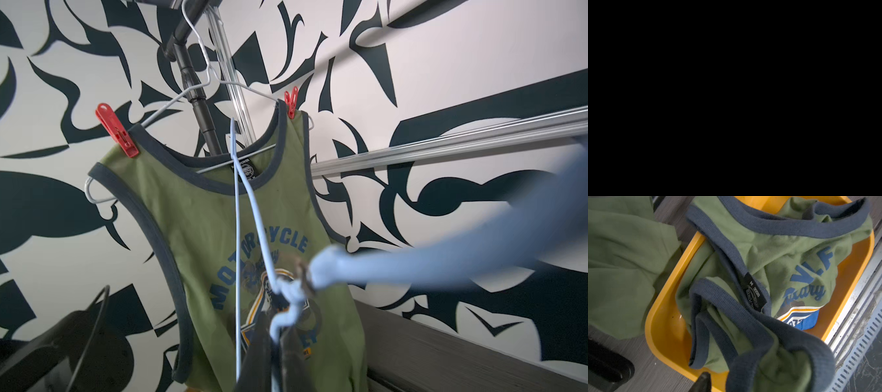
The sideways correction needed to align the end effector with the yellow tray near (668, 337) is 4.7 inches to the left.
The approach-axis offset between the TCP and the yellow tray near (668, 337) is 4.5 inches.
